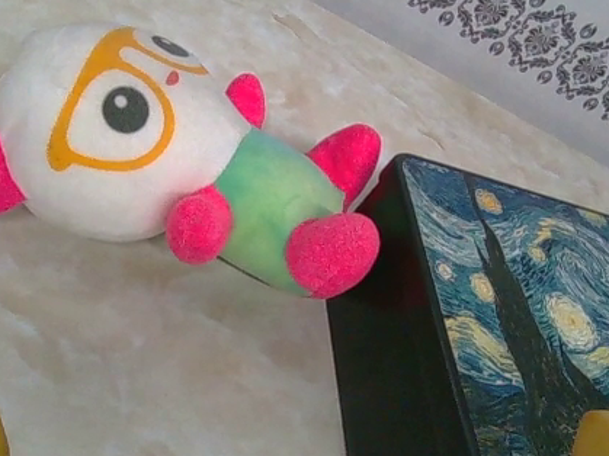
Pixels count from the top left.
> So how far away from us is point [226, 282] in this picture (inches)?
12.1in, roughly.
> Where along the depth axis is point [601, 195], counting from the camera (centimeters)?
Point [601, 195] sits about 57.8cm away.
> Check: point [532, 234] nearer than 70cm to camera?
yes
